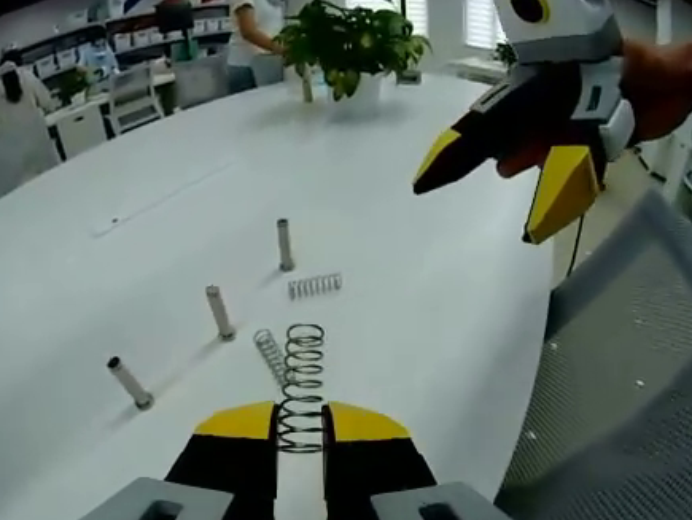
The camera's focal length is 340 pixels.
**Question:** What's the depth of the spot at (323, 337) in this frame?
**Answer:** The spot at (323, 337) sits about 28.6 centimeters away.

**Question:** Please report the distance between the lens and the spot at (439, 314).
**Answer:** Somewhere near 31.0 centimeters.

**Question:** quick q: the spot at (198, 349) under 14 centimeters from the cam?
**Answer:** No.

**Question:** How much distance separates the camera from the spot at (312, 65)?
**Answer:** Roughly 84.6 centimeters from the viewpoint.

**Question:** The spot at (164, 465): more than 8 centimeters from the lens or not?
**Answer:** Yes.

